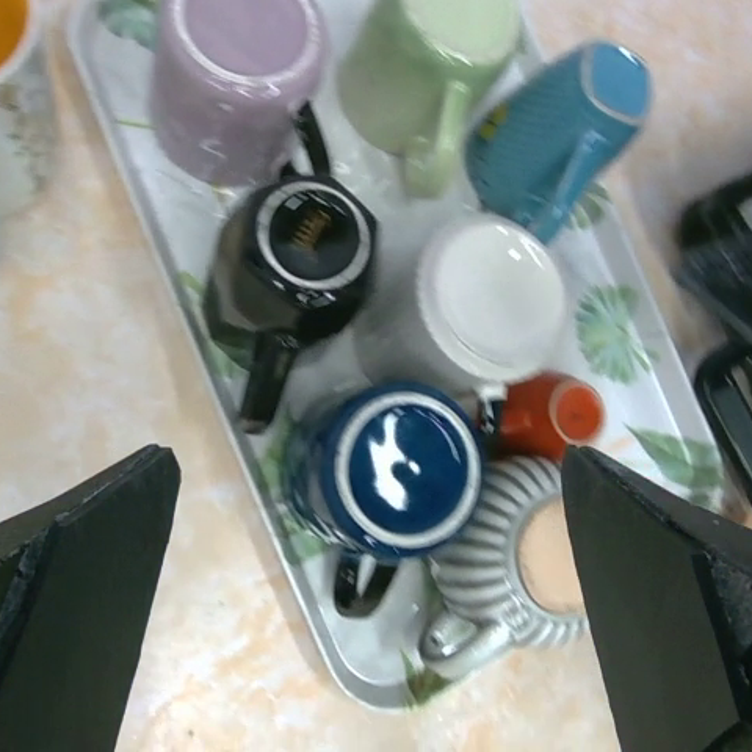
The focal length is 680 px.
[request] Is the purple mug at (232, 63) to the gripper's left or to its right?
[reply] Left
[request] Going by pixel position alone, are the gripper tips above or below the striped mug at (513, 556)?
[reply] Above
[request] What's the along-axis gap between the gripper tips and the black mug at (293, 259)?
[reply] Around 5.5 in
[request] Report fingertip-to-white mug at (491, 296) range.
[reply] Around 7.8 in
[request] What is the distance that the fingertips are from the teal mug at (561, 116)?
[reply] Around 12.0 in
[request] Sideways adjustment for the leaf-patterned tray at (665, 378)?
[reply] Right by 8.3 in
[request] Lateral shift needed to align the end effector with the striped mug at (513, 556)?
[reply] Right by 2.8 in
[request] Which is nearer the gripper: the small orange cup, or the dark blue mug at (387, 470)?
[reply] The dark blue mug
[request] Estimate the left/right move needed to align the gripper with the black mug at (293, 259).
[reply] Left by 1.2 in
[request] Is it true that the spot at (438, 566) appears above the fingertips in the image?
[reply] No
